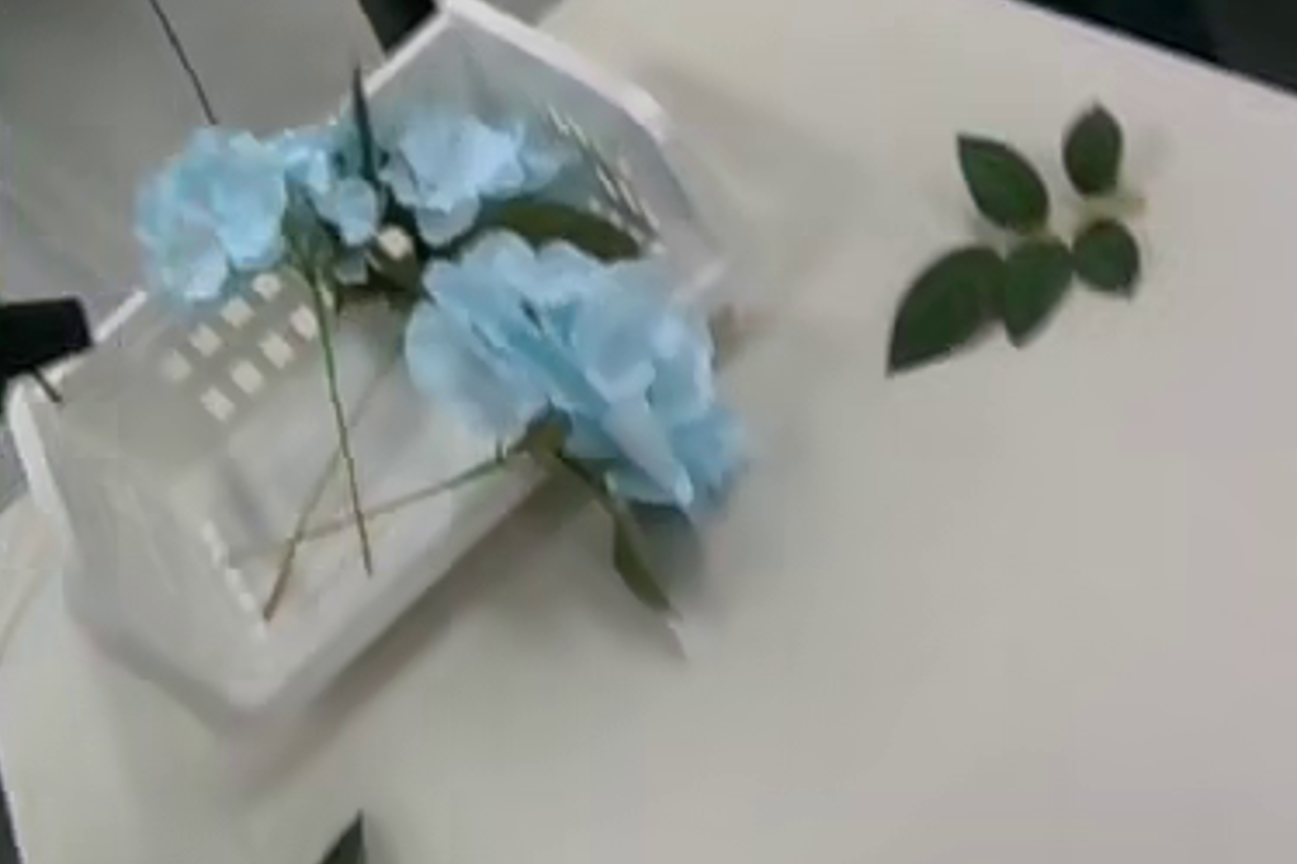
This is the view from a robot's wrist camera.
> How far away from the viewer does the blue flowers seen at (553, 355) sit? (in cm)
60.0 cm
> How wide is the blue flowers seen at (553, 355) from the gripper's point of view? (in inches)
3.5 in
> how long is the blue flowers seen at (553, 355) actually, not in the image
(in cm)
16.2 cm
